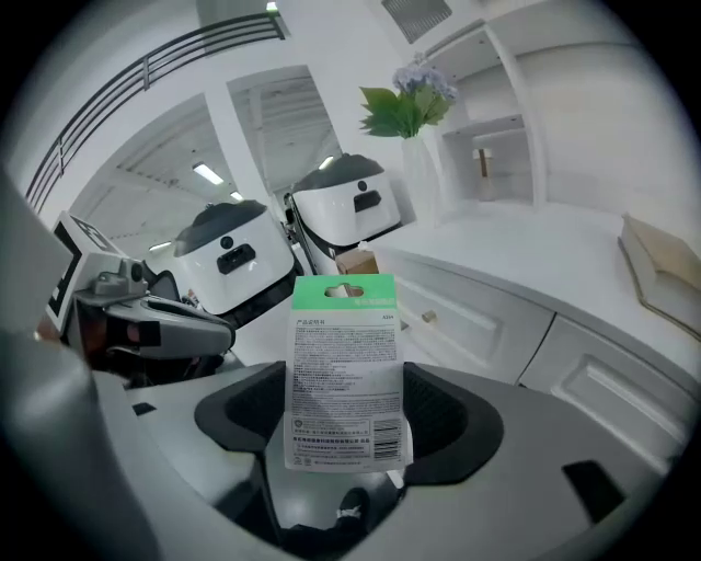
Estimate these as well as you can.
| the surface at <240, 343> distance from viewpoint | 674 millimetres |
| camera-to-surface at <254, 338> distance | 702 millimetres |
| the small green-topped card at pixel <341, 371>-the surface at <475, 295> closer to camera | the small green-topped card at pixel <341, 371> |
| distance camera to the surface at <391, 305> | 100 millimetres |
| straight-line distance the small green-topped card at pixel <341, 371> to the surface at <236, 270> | 715 millimetres |
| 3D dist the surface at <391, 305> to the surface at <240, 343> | 834 millimetres |
